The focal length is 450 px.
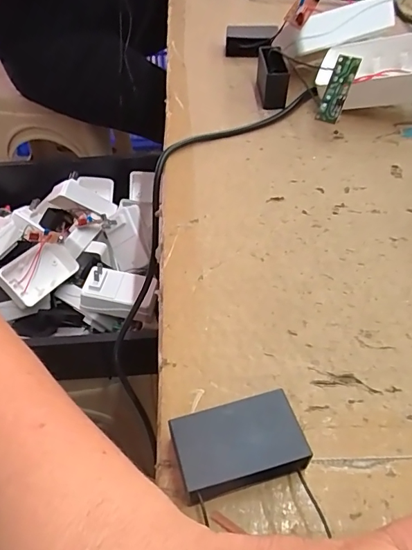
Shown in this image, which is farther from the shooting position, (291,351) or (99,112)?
(99,112)

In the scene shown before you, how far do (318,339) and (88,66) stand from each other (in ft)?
2.815

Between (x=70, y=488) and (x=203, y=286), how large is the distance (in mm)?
135

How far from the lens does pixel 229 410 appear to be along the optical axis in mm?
176

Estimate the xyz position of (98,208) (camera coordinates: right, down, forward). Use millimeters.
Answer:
(-152, -94, 630)

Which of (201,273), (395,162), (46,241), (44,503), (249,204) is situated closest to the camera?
(44,503)

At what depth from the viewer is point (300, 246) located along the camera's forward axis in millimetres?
261

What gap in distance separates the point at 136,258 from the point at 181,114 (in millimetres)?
277

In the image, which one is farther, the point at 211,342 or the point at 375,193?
the point at 375,193

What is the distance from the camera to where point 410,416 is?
0.194 metres

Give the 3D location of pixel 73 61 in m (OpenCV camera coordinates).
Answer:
(-0.265, -0.426, 0.890)

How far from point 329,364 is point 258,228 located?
0.096 m

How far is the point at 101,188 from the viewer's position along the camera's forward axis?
0.705 meters

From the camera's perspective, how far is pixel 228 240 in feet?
0.865

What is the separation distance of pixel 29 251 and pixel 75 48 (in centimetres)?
52.8

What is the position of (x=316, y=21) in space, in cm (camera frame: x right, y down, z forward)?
(8.6, -20.0, 36.1)

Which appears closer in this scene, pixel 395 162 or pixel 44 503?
pixel 44 503

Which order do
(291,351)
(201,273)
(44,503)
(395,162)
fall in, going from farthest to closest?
(395,162) → (201,273) → (291,351) → (44,503)

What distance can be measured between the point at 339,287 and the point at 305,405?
0.239 ft

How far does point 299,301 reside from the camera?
235mm

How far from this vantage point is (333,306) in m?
0.232

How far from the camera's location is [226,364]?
20.9 centimetres

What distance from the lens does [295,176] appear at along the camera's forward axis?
30.4 cm
